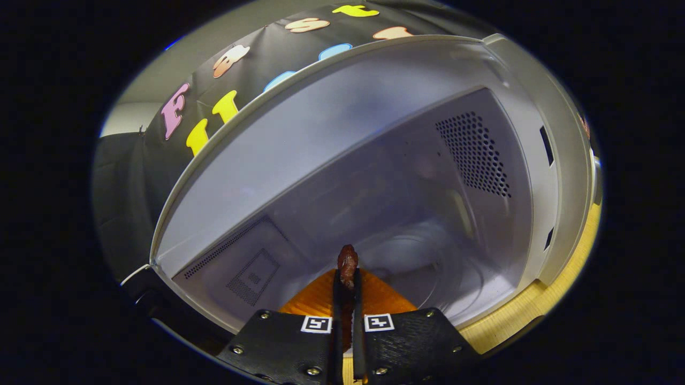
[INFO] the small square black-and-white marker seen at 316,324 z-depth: 5.7 cm
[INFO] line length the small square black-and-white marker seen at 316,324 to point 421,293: 13.8 cm
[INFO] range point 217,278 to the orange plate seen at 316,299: 14.5 cm
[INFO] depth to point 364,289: 10.1 cm
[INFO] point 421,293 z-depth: 14.7 cm
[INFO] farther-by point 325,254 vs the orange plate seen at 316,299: 22.6 cm
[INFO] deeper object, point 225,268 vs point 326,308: point 225,268
